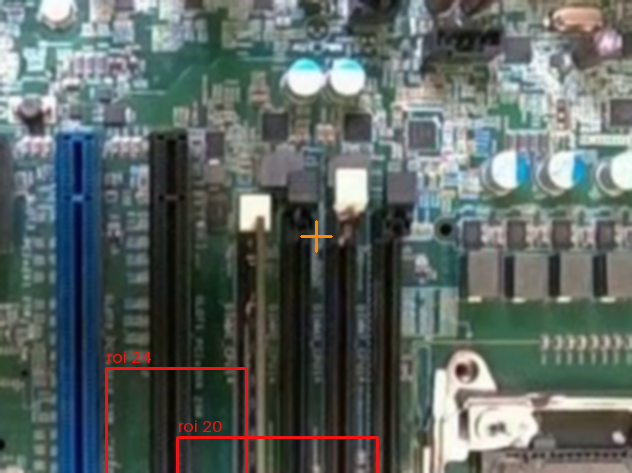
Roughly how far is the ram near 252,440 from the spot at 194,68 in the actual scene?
8.6cm
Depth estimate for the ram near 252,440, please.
21.3cm
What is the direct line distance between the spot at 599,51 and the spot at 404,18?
4.3cm
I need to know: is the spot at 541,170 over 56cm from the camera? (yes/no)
No
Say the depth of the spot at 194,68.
22.3cm
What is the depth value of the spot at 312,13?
22.8cm
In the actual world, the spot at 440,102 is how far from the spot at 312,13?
3.6cm
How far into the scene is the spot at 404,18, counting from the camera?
23.0cm
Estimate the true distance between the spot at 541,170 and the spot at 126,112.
9.5cm
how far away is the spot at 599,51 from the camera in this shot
22.4cm
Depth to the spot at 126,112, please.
21.9cm
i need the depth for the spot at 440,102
22.9cm
